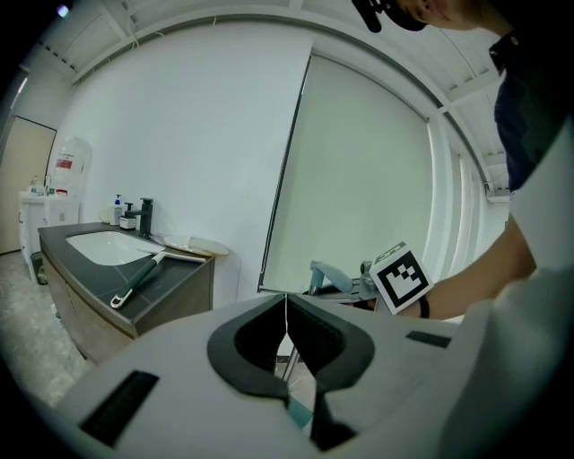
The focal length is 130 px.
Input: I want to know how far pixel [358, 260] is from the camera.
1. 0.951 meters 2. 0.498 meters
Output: 1
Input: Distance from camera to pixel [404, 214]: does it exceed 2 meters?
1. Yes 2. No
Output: 2
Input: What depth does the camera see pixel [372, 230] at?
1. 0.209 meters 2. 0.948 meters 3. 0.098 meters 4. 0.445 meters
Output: 2
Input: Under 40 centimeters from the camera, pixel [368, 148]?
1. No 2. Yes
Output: 1
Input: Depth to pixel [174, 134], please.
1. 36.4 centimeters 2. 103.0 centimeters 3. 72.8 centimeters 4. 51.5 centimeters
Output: 4
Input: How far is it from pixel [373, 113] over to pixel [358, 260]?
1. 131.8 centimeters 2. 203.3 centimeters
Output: 1
